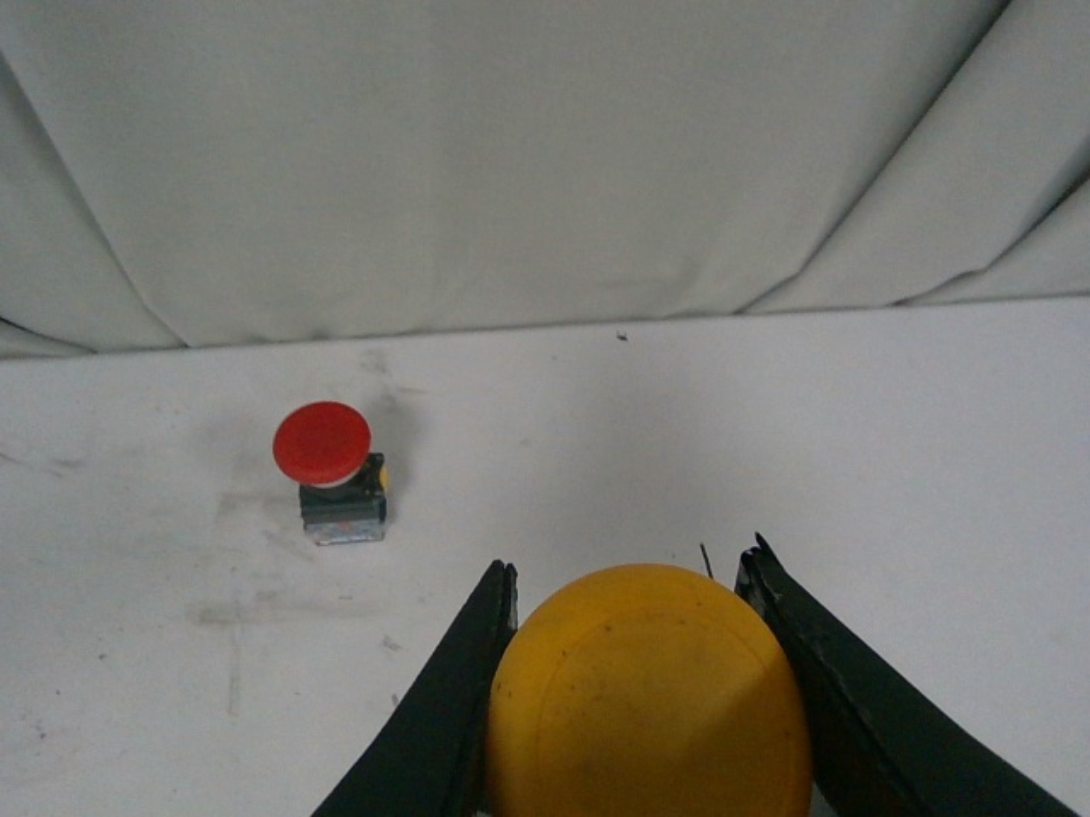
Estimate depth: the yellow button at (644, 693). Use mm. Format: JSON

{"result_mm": 69}

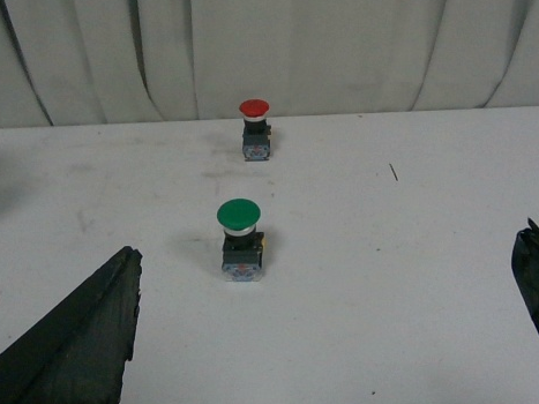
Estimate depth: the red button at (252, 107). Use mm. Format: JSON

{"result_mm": 583}

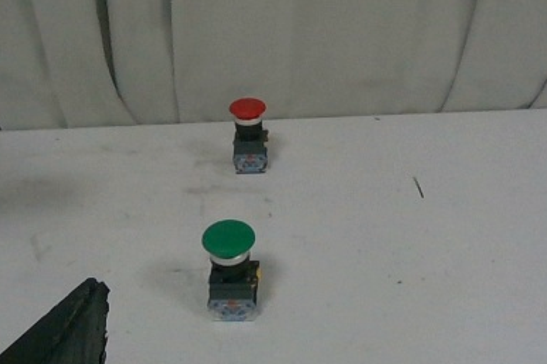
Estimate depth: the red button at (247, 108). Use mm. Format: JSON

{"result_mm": 584}

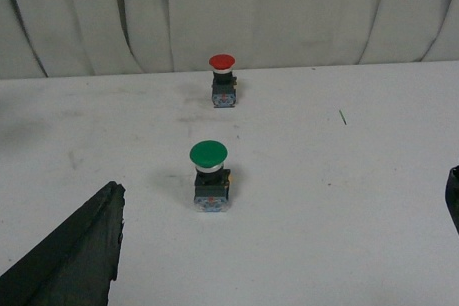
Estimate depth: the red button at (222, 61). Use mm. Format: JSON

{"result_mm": 583}

